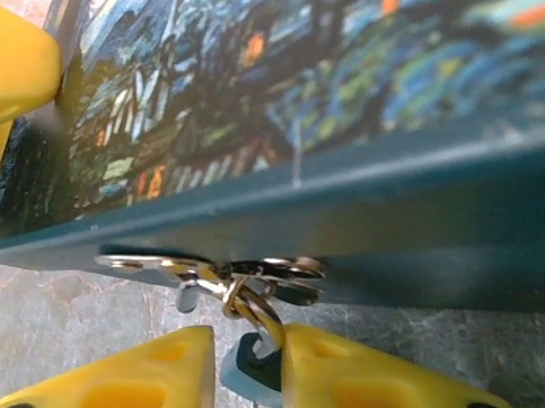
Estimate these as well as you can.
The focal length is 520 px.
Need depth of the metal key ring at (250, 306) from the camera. 91 millimetres.
